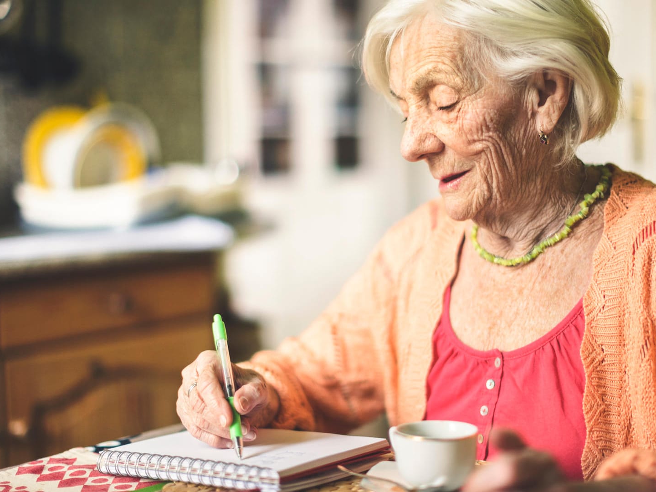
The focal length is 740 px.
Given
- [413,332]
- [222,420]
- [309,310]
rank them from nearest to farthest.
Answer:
[222,420] < [413,332] < [309,310]

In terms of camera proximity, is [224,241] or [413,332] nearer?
[413,332]

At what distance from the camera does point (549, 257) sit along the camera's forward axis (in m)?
1.13

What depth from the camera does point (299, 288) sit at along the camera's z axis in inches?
134

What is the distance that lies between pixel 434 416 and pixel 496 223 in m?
0.33

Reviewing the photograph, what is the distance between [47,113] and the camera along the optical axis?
8.15ft

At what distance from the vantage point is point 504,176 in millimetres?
1115

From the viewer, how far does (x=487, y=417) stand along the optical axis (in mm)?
1103

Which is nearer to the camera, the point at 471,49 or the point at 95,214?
the point at 471,49

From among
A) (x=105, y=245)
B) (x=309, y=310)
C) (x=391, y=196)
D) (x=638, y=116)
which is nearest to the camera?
(x=105, y=245)

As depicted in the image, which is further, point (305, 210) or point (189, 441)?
point (305, 210)

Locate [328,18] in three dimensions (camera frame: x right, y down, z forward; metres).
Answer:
(0.00, -1.13, 3.69)

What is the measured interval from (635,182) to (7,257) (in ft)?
4.57

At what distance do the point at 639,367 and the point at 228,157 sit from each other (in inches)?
85.8

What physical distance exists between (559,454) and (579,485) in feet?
1.37

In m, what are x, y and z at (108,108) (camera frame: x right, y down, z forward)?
(-0.76, -0.48, 2.62)

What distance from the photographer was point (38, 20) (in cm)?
245

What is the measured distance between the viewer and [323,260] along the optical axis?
3561mm

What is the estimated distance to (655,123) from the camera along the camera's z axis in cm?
236

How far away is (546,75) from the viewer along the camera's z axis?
109 centimetres

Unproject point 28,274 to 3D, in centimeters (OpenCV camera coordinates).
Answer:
(-71, 7, 179)

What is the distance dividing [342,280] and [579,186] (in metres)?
2.36

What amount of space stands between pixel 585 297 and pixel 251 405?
19.4 inches
